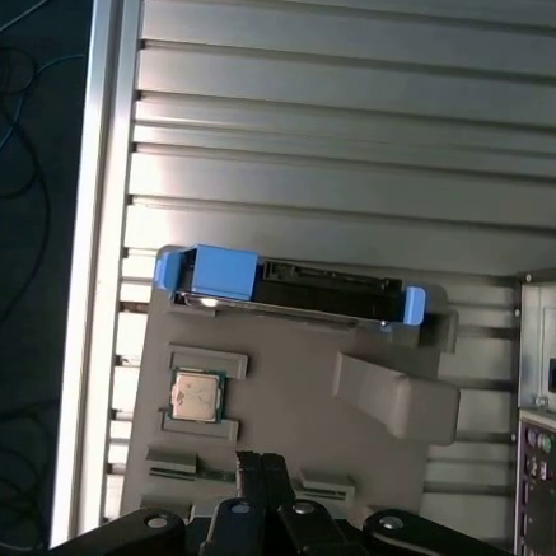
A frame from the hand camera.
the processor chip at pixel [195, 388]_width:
35 mm
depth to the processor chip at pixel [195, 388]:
351 mm
